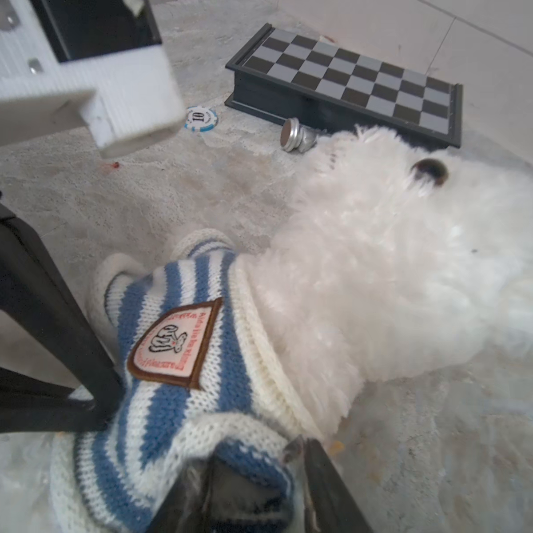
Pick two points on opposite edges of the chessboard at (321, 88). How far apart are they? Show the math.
Physical size: about 24.7 cm
Edge pixels: (230, 60), (460, 132)
Apparent size = sqrt((460 - 230)^2 + (132 - 60)^2) = 241 px
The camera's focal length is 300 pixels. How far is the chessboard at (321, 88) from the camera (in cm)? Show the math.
Distance from the camera = focal length * physical size / apparent size = 300 * 24.7 / 241 = 30.7 cm
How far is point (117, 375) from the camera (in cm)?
11.8
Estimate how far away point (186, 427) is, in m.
0.087
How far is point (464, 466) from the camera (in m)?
0.185
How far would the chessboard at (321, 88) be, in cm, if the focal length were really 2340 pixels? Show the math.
Distance from the camera = focal length * physical size / apparent size = 2340 * 24.7 / 241 = 239.8 cm
